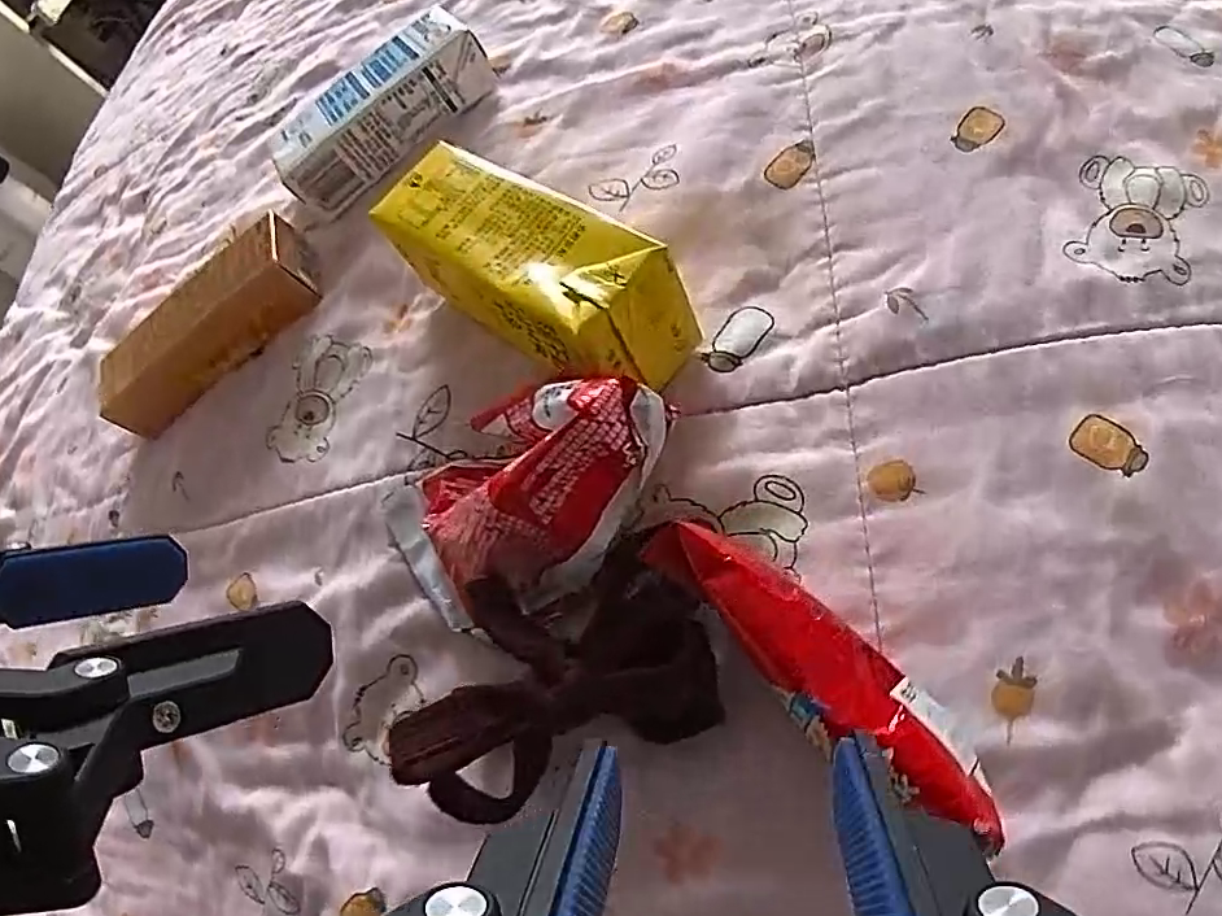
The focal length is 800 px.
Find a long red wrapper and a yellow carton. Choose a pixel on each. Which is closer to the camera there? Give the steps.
Long red wrapper: pixel (833, 680), depth ~ 18.1 cm
Yellow carton: pixel (574, 287), depth ~ 21.0 cm
Compare the depths: 18.1 < 21.0
Closer to the camera: long red wrapper
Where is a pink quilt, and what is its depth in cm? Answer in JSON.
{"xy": [1172, 363], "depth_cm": 20.5}
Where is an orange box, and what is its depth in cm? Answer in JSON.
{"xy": [256, 282], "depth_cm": 28.2}
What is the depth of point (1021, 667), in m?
0.200
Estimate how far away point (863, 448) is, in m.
0.229
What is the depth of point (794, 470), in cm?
23.4
